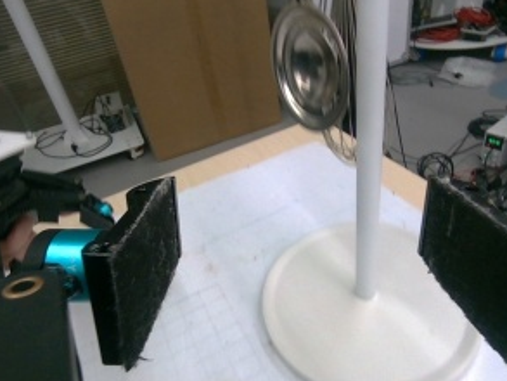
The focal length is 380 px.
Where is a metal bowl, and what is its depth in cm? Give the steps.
Location: (308, 47)
Edges: (296, 6), (326, 127)
Apparent size = √((326 - 296)² + (127 - 6)²) = 125 px
True size ≈ 6.9 cm
Distance = focal length · true size / apparent size = 380 · 6.9 / 125 = 21.0 cm
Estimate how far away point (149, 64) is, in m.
1.716
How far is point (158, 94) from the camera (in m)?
1.802
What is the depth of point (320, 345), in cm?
33.5
